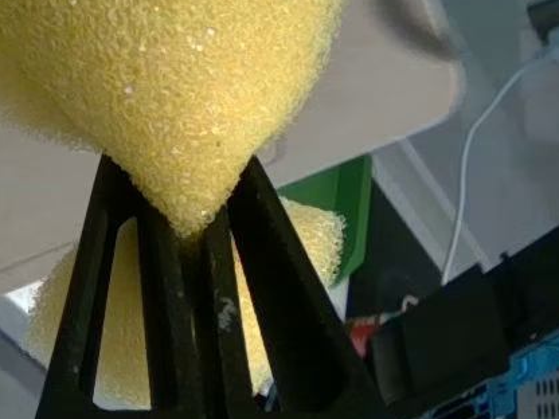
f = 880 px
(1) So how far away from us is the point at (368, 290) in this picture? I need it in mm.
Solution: 1170 mm
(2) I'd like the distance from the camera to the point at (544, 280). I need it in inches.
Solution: 23.1 in
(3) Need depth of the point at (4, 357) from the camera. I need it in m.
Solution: 0.679 m
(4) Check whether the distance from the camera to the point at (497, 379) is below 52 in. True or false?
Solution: true
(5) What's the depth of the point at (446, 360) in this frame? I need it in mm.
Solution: 635 mm
